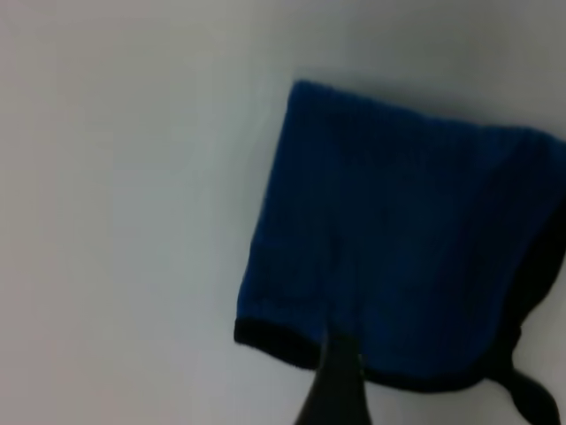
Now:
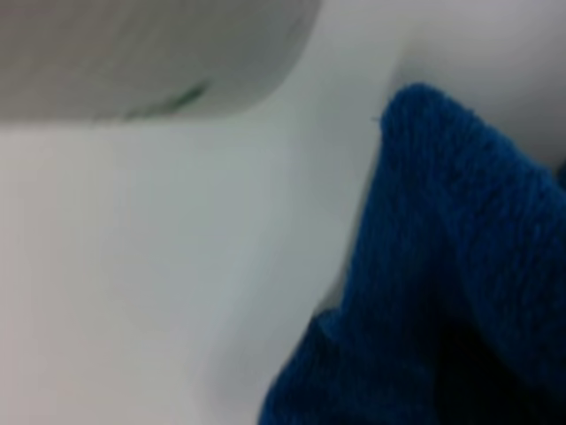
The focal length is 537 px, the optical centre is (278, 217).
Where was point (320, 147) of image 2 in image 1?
out of view
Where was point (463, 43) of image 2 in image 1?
out of view
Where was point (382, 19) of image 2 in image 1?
out of view
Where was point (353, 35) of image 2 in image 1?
out of view
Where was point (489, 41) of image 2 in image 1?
out of view
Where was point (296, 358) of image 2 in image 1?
on the gripper
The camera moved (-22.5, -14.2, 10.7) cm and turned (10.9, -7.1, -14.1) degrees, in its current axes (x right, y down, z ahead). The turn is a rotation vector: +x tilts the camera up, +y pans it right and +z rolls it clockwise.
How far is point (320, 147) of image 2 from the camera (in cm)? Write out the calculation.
Match in image 1: out of view, so can't triangulate
Depth by eye ≈ 12.7 cm
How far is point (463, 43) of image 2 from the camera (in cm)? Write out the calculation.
Match in image 1: out of view, so can't triangulate
Depth by eye ≈ 12.0 cm
